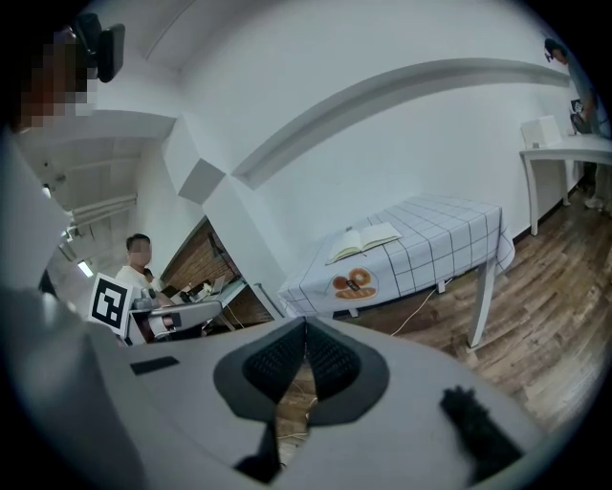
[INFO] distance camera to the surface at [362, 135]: 71 centimeters
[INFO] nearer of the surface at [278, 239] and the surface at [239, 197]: the surface at [239, 197]
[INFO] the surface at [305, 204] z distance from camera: 97 centimeters
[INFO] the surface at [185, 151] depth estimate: 69 centimeters
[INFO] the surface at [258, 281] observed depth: 110 centimeters
